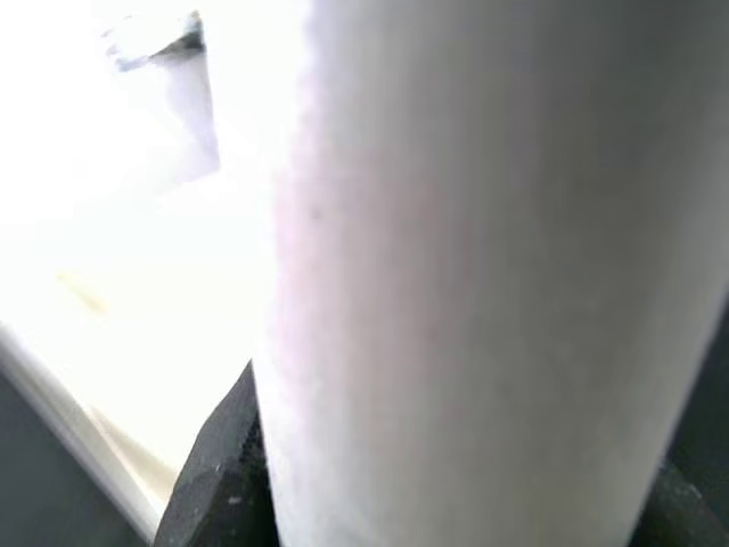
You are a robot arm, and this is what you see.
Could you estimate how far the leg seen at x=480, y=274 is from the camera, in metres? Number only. 0.05
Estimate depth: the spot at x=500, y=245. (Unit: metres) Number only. 0.04
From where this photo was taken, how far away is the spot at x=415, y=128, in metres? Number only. 0.04
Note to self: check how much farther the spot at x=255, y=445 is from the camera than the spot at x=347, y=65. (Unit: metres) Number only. 0.02
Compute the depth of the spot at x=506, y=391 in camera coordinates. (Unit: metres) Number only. 0.05
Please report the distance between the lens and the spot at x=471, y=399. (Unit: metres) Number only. 0.05
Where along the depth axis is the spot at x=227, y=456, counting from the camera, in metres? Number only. 0.06
